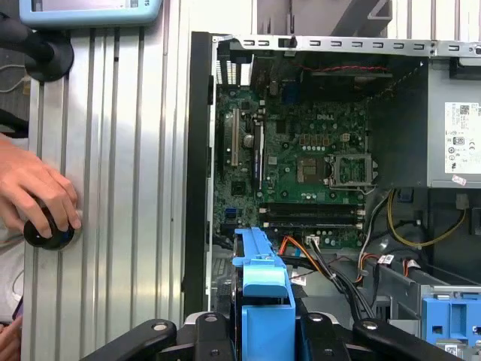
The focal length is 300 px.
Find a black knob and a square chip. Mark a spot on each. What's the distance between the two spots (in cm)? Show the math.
Black knob: at (61, 238), depth ≈ 43.7 cm
Square chip: at (311, 168), depth ≈ 45.9 cm
Offset across the image ≈ 38.8 cm
Depth offset = 45.9 - 43.7 = 2.2 cm
Distance = √(offset across the image² + depth offset²) = √(38.8² + 2.2²) = 38.9 cm
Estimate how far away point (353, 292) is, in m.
0.39
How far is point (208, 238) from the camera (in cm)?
30.8
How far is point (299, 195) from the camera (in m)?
0.46
